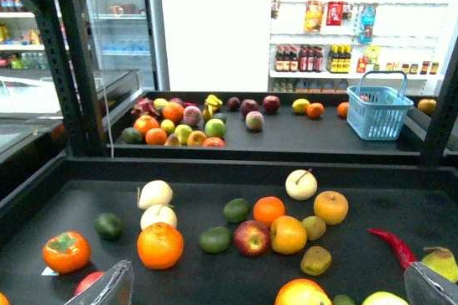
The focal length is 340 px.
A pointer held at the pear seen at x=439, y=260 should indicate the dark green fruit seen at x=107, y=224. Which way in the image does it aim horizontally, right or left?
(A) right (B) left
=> B
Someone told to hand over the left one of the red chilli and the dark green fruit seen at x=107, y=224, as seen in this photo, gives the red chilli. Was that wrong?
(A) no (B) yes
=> B
